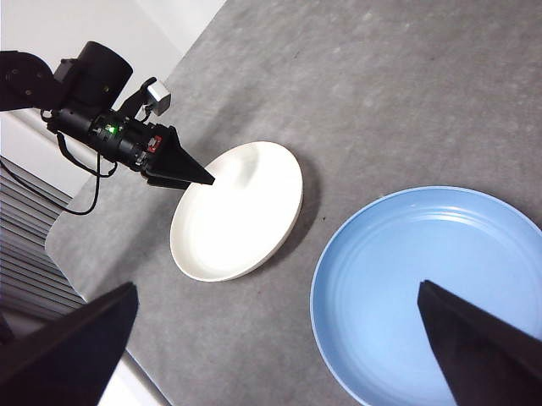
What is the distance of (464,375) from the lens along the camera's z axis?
0.319 feet

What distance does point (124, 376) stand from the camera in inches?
18.05

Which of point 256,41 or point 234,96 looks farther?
point 256,41

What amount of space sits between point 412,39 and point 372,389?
1.390ft

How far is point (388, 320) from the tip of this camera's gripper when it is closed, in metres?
0.241

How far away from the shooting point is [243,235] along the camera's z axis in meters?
0.462

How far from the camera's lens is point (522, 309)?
28.7cm

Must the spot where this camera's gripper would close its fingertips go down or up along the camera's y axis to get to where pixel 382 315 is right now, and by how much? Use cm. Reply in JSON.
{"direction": "down", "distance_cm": 7.0}

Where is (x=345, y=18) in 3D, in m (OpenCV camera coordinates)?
(0.106, -0.289, 0.602)

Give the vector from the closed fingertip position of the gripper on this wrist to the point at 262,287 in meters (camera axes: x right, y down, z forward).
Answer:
(-0.018, 0.065, 0.298)

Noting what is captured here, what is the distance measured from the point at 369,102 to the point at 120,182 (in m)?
0.464

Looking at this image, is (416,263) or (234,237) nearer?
(416,263)

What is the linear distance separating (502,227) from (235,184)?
12.77 inches

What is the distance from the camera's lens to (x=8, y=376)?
7.2 cm

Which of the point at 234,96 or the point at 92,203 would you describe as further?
the point at 92,203

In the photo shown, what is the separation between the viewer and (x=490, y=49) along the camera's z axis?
16.87 inches

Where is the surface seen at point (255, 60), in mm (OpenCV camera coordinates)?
(-40, -250, 676)

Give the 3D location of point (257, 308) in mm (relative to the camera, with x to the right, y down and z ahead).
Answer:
(-21, 115, 410)

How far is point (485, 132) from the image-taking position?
0.381m

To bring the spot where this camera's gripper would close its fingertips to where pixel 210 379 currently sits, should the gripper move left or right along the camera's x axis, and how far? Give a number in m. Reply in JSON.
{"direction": "left", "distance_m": 0.070}

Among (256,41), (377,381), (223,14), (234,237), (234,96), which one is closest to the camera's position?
(377,381)

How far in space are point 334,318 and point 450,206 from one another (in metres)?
0.146

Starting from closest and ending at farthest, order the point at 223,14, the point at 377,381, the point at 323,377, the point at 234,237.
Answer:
the point at 377,381 < the point at 323,377 < the point at 234,237 < the point at 223,14

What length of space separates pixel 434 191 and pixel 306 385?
211 millimetres

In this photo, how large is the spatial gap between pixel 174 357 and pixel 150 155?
0.229 meters

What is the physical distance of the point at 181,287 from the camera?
488mm

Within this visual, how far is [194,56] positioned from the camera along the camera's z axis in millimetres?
812
